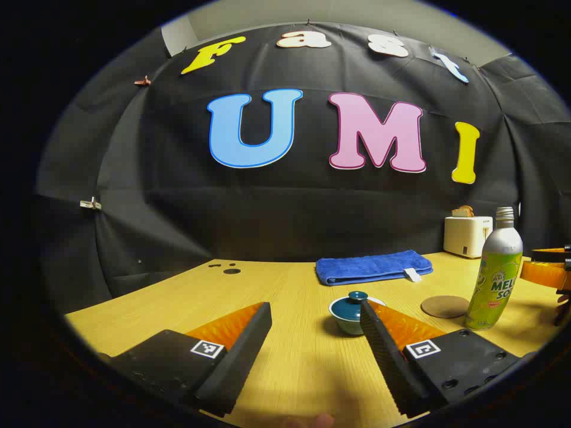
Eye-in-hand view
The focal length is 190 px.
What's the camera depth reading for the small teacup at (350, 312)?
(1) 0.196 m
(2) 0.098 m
(1)
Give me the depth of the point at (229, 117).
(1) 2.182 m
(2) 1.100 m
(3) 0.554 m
(3)
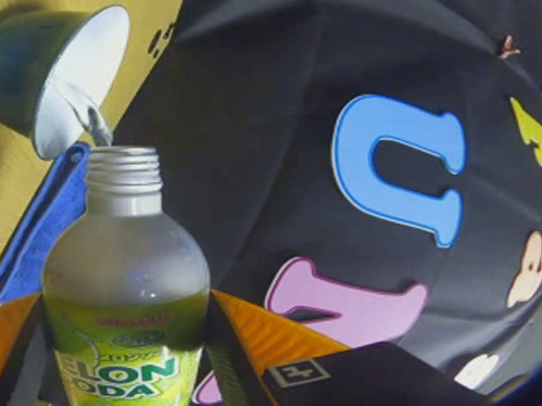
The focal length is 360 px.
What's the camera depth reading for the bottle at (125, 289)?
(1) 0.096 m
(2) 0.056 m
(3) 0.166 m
(1)
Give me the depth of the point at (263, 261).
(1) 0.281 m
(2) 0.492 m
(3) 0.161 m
(2)
